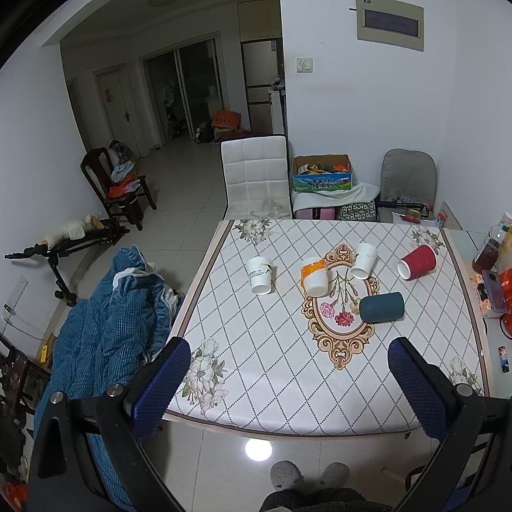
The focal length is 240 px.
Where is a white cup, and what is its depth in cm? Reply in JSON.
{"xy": [364, 255], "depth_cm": 67.3}
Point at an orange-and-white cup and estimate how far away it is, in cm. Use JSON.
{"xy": [314, 276], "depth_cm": 63.0}
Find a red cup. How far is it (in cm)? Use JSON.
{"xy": [418, 262], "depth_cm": 64.1}
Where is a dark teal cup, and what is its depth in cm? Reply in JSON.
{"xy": [381, 307], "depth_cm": 55.9}
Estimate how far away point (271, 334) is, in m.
0.592
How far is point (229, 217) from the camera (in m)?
1.468
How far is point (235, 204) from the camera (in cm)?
150.8
